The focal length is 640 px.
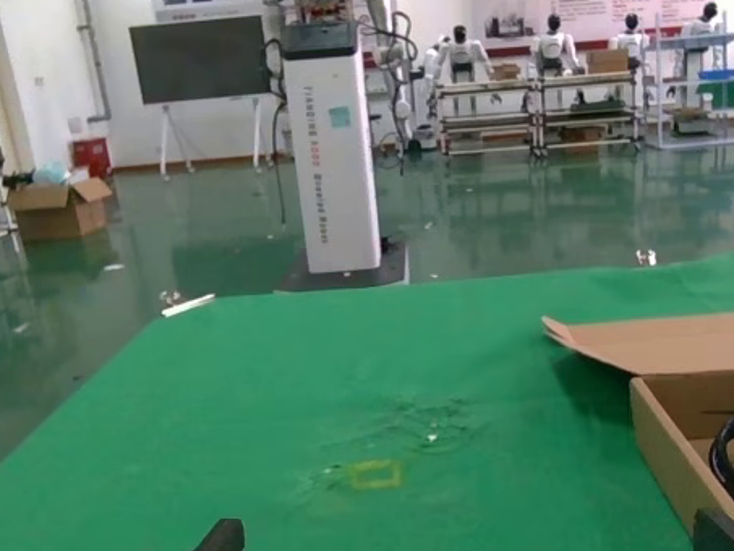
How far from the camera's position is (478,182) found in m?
4.90

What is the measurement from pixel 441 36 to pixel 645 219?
347.7cm

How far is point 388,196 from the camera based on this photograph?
16.072 feet

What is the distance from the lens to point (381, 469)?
51.4 centimetres

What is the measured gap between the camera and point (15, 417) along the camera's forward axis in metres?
2.39

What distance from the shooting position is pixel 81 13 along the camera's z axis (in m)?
6.63

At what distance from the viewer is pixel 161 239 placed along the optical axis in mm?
4391

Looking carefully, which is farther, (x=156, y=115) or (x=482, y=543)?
(x=156, y=115)

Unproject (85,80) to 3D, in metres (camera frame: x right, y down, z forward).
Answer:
(-2.909, -2.027, 6.746)

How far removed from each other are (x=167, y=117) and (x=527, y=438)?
22.001 feet

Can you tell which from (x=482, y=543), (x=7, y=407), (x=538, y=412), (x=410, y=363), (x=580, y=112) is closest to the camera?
(x=482, y=543)

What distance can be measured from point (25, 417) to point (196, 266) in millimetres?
1565

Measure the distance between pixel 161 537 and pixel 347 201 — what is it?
94.99 inches

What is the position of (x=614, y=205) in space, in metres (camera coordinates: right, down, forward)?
(1.595, -0.453, 3.962)

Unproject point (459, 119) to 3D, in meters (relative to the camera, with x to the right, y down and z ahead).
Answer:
(0.839, -1.413, 5.666)

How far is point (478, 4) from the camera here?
20.236ft

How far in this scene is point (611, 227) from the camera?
3.54 metres

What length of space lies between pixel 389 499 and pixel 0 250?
474.7cm

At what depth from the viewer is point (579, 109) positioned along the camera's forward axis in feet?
18.19

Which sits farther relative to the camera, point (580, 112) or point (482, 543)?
point (580, 112)

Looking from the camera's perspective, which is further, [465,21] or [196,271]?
[465,21]

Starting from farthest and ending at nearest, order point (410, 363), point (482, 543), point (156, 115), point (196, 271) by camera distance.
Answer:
point (156, 115) → point (196, 271) → point (410, 363) → point (482, 543)

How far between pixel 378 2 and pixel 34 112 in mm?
4685
